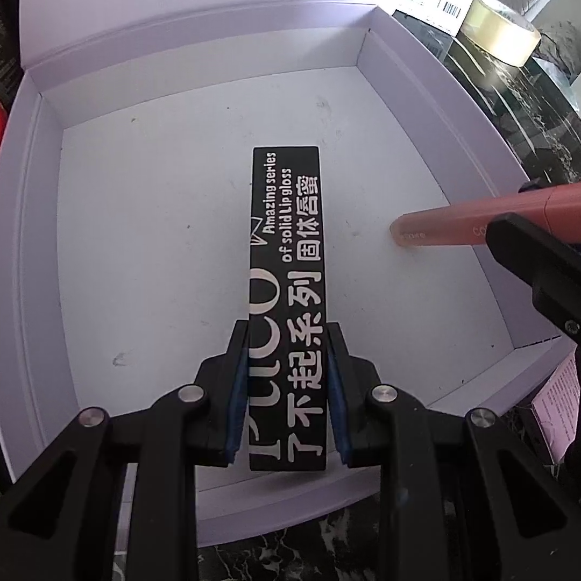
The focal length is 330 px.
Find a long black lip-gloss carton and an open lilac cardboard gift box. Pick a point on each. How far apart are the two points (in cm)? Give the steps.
Long black lip-gloss carton: at (288, 269), depth: about 10.8 cm
Open lilac cardboard gift box: at (16, 226), depth: about 10.6 cm
Difference across the image: about 11.6 cm
Depth difference = 10.8 - 10.6 = 0.2 cm
Straight-line distance = sqrt(difference across the image^2 + depth difference^2) = sqrt(11.6^2 + 0.2^2) = 11.6 cm
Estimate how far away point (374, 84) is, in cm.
20.3
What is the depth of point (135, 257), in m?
0.144
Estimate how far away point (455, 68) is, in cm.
24.3
